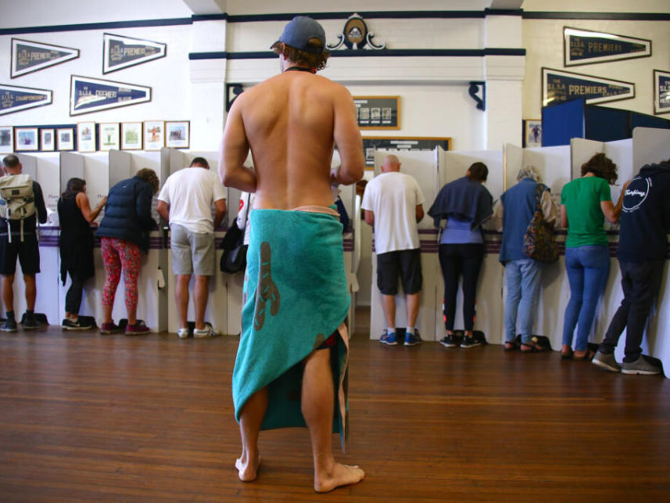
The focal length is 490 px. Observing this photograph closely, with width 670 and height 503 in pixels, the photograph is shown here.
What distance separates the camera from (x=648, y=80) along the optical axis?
7.52 m

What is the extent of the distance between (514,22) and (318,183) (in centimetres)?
677

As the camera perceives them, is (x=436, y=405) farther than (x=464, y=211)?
No

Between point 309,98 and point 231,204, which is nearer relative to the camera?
point 309,98

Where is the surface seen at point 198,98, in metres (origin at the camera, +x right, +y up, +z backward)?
(-2.11, 2.36, -7.63)

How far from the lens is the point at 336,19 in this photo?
296 inches

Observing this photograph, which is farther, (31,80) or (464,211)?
(31,80)

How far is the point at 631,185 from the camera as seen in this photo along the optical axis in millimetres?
3612

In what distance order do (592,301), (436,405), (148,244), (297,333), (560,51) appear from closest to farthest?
(297,333) < (436,405) < (592,301) < (148,244) < (560,51)

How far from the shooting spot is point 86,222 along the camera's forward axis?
16.0 ft

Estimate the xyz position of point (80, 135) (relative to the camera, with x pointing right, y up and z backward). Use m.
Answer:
(-4.15, 1.89, -8.00)

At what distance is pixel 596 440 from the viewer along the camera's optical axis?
89.1 inches

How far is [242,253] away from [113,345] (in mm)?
1356

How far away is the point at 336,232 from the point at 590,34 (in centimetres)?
751

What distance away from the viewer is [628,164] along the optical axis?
15.1 ft

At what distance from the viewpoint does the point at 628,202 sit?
3.61 m

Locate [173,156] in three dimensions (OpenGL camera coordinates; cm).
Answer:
(-166, 98, -506)

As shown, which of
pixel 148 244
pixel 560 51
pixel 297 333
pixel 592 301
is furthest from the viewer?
pixel 560 51

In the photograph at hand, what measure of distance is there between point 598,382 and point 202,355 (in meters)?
2.87

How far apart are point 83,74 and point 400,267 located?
655 centimetres

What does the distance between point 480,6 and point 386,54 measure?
1538mm

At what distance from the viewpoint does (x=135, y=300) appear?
473 cm

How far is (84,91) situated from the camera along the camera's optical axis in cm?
799
